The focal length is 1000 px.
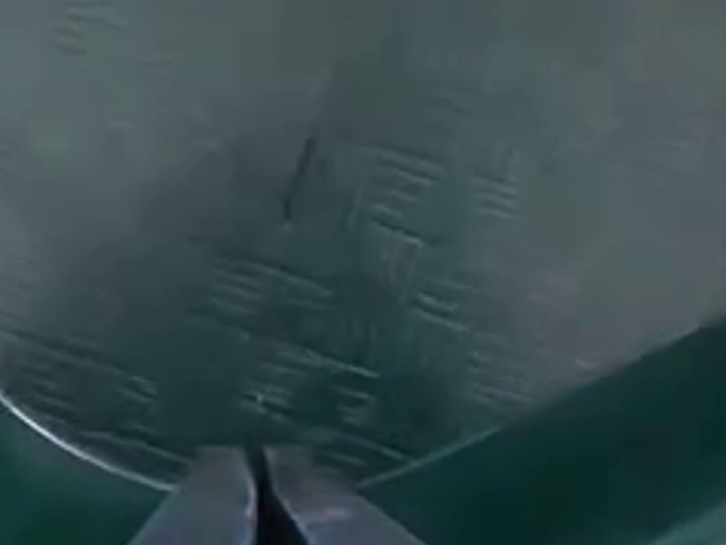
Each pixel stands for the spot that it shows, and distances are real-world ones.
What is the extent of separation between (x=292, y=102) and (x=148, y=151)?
0.020m

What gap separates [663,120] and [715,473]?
0.045 meters

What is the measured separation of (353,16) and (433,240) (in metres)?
0.031

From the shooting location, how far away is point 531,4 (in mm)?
134

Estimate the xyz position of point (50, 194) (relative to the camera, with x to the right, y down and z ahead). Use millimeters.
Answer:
(-43, -11, 132)

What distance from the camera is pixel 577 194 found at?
0.137 m

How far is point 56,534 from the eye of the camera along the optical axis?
12.6cm

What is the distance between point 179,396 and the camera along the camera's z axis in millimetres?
134

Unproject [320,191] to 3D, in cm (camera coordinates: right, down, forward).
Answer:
(-0.6, -1.1, 13.4)

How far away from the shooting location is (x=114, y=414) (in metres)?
0.133

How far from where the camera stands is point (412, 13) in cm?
13.3

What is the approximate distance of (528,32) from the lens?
13.4cm

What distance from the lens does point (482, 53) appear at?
0.134m

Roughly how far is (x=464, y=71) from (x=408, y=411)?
45mm

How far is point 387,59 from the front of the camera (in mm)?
133

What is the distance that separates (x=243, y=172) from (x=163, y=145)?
11mm

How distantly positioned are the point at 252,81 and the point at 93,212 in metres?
0.028

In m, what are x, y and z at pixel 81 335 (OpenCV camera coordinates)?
(-0.039, 0.009, 0.133)
